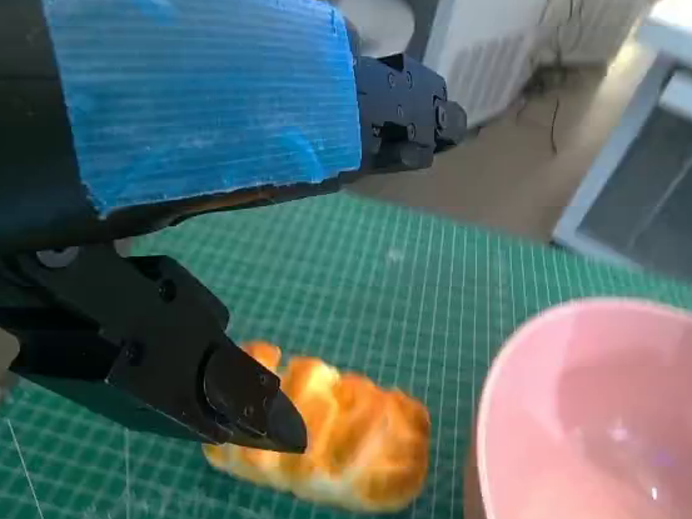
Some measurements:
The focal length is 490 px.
Q1. Straight-line distance, the bowl at pixel (630, 435) to the surface at (586, 450)?
A1. Between the bowl at pixel (630, 435) and the surface at (586, 450), the distance is 0.024 metres.

Q2. What is the depth value of the surface at (566, 211)?
A2. Judging by eye, the surface at (566, 211) is 1.166 metres from the camera.

Q3. how far away is the surface at (424, 473) from the surface at (458, 76)
A3. In the real scene, the surface at (458, 76) and the surface at (424, 473) are separated by 1.184 metres, point to point.

